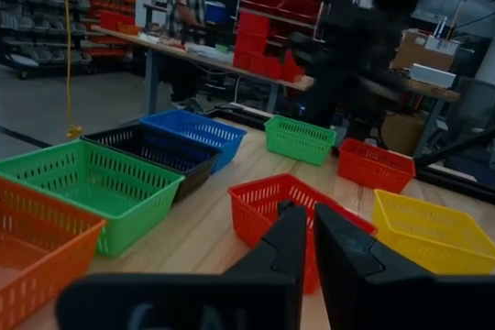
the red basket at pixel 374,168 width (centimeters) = 15
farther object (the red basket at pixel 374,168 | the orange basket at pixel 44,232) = red basket
